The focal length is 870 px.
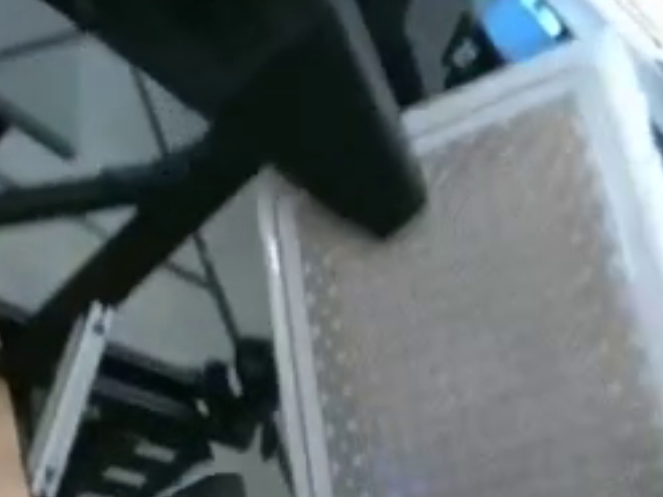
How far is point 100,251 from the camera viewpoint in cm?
68.8

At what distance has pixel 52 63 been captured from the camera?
3.400 feet

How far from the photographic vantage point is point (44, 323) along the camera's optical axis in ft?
2.335

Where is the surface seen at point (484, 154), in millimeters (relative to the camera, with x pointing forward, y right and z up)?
(137, 24, 15)

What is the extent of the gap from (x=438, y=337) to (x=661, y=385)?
0.113ft

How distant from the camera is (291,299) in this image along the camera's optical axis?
0.481ft

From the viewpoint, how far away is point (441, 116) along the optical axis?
14.2 centimetres

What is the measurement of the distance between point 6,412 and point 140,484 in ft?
0.675

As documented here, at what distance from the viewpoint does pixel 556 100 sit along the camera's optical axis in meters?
0.133

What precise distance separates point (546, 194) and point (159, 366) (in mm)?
780

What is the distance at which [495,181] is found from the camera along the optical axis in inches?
5.33

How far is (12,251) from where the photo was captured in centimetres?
85.3

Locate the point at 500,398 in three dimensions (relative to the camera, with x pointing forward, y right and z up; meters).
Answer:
(0.126, 0.025, -0.022)

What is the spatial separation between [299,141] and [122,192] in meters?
0.523

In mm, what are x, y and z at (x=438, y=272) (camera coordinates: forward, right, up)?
(136, 17, -4)

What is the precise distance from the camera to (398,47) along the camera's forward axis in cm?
17.8

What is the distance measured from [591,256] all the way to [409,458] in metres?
0.041
